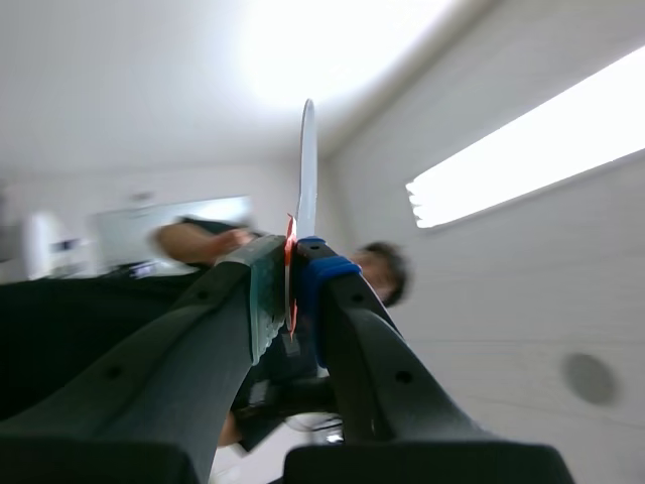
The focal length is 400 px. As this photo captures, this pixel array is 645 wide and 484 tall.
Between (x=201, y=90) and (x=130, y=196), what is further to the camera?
(x=130, y=196)

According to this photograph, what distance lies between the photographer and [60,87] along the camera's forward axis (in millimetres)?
1387

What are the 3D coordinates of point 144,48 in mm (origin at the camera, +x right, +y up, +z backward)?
(-618, 640, -1307)

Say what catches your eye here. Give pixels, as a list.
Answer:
- thin white paddle [305,161]

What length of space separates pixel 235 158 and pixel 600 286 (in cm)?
185.9

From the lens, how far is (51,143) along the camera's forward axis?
67.03 inches

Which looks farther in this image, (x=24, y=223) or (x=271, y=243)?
(x=24, y=223)

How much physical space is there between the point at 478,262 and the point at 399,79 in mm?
925

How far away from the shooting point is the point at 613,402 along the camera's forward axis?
1.38m

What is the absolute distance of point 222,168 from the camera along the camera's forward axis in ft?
7.79

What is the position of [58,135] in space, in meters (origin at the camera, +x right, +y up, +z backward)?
(-1.150, 0.444, -1.659)

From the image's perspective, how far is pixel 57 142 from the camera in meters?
1.71

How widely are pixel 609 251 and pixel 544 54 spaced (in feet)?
2.27

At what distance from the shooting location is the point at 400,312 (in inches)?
89.55

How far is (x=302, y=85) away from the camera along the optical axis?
1720 millimetres

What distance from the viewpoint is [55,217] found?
2.00 meters

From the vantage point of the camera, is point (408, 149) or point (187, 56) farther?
point (408, 149)

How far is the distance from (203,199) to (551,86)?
180.7 cm
